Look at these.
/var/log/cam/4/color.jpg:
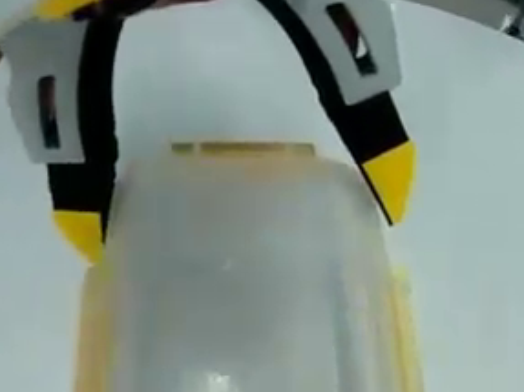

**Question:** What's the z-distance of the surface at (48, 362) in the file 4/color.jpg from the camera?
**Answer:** 16.7 cm

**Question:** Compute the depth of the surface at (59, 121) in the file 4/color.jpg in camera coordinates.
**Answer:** 11.9 cm

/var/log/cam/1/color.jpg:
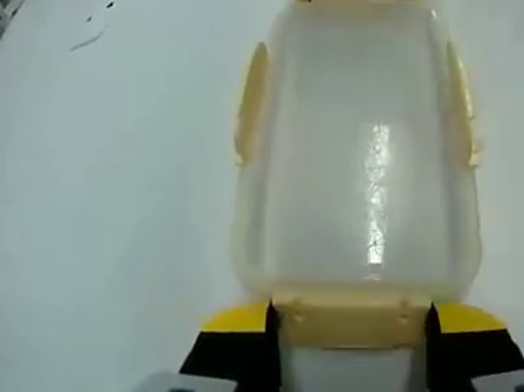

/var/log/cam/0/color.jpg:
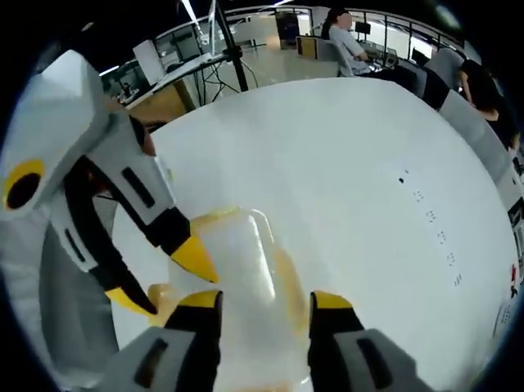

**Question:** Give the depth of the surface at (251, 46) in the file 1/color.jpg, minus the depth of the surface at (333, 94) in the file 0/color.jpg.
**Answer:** -20.2 cm

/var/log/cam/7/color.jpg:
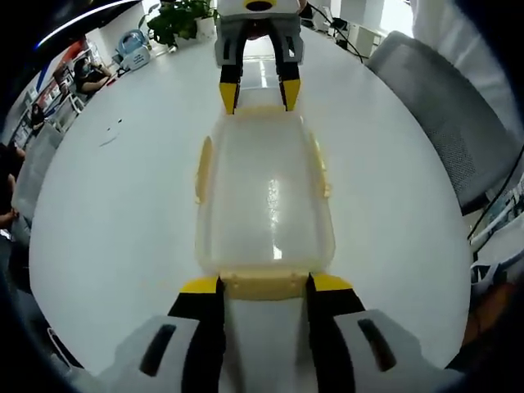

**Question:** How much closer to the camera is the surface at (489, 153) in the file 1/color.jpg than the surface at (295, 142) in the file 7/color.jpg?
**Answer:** 5.1 cm

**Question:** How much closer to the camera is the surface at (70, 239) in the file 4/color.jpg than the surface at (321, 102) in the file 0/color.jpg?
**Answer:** 22.5 cm

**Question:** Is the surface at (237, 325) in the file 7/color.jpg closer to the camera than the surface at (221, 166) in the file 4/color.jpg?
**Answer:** yes

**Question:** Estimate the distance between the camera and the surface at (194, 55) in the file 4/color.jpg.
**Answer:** 34.4 cm

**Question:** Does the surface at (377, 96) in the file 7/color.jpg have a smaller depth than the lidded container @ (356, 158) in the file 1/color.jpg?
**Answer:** no

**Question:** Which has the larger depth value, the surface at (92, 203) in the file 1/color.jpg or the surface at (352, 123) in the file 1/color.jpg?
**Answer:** the surface at (92, 203) in the file 1/color.jpg

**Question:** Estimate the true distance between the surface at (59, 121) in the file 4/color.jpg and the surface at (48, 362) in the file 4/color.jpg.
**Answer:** 13.1 cm

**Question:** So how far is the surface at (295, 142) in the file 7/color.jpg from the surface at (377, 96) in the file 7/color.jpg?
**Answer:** 22.6 cm

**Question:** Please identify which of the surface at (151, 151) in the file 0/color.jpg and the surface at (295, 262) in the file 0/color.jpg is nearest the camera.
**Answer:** the surface at (151, 151) in the file 0/color.jpg

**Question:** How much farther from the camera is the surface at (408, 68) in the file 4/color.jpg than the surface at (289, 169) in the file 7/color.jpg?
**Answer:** 20.4 cm

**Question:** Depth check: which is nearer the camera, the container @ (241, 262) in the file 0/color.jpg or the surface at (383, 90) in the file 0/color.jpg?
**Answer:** the container @ (241, 262) in the file 0/color.jpg

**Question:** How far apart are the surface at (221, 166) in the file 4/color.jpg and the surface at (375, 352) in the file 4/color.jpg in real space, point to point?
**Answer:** 10.9 cm

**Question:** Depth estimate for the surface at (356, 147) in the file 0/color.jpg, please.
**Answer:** 27.1 cm

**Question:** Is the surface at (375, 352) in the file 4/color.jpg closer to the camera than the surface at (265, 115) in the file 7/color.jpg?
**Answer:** yes

